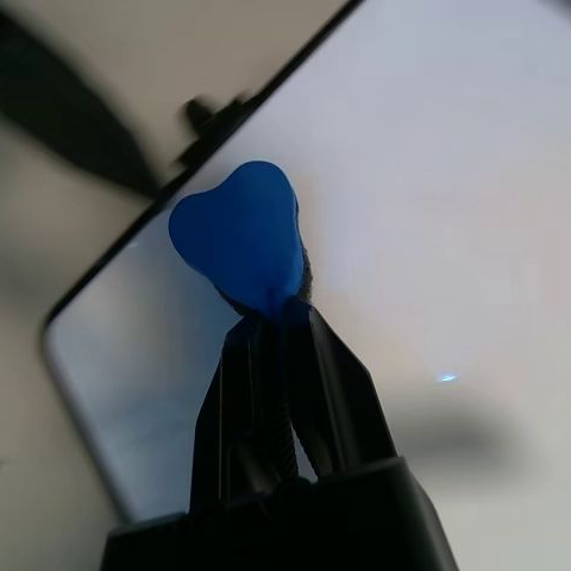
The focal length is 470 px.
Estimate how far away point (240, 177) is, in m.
0.133
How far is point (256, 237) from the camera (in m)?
0.129
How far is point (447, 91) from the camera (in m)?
0.165
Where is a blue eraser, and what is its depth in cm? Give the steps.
Pixel: (237, 232)
Edges: (201, 273), (297, 218)
Size in the image = √((297 − 201)² + (273 − 218)²) = 111 px
Physical size ≈ 3.1 cm
Distance from the camera = focal length × physical size ÷ size in the image = 470 × 3.1 ÷ 111 = 13.1 cm
